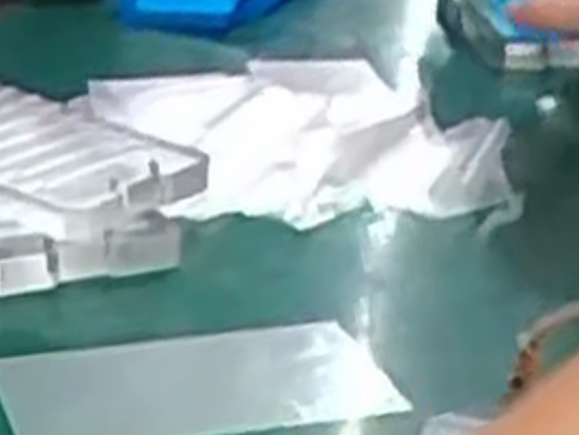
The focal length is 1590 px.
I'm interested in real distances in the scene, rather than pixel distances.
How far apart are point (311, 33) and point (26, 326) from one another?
0.413 metres

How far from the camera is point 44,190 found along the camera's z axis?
1.673 ft

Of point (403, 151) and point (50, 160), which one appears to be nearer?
point (50, 160)

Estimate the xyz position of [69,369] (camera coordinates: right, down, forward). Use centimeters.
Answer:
(-6.1, 4.2, 44.0)

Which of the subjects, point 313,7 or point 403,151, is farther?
point 313,7

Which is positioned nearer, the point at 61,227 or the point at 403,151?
the point at 61,227

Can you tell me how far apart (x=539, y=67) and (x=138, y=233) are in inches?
10.79

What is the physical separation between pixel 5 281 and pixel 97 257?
0.034 m

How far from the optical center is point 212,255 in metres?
0.520

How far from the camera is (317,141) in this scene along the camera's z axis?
0.597 m

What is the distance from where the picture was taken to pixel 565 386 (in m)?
0.266

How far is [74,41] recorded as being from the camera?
2.520 feet

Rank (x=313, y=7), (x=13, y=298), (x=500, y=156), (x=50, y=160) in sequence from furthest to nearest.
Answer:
(x=313, y=7)
(x=500, y=156)
(x=50, y=160)
(x=13, y=298)

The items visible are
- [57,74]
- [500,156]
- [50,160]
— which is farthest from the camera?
[57,74]

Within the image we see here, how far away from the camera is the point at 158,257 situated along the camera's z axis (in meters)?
0.500

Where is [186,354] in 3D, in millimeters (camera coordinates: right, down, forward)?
(-29, 39, 450)

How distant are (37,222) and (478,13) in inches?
14.94

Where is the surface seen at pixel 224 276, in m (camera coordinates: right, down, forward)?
(-0.020, 0.019, 0.501)

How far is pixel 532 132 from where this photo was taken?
0.636m

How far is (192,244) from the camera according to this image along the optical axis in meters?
0.519

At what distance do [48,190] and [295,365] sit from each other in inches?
4.25

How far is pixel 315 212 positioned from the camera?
0.554m

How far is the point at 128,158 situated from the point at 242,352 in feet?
0.297
